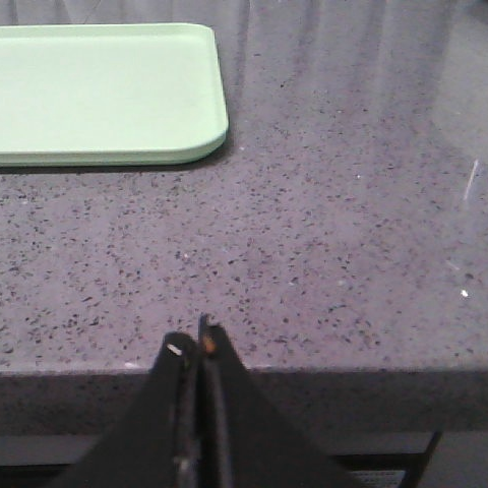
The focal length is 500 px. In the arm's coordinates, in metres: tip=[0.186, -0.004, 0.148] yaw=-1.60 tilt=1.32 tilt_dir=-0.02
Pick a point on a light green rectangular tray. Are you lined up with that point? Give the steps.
Light green rectangular tray: at (38, 96)
Spot straight below the gripper: (208, 475)
Error right in the image ≈ -0.112 m
Error up in the image ≈ 0.275 m
Image right, in the arm's axes = (cos(yaw), sin(yaw)) = (cos(-1.60), sin(-1.60)) = (-0.029, -1.000)
Image up, in the arm's axes = (-sin(yaw), cos(yaw)) = (1.000, -0.029)
Move = error right · image right + error up · image up = -0.112 · (-0.029, -1.000) + 0.275 · (1.000, -0.029) = (0.278, 0.104) m
Goal = tip + move = (0.186, -0.004) + (0.278, 0.104) = (0.464, 0.100) m
Length of the move = √(0.278² + 0.104²) = 0.297 m
Lined up (within 0.02 m)? 0.297 ≥ 0.02, so no
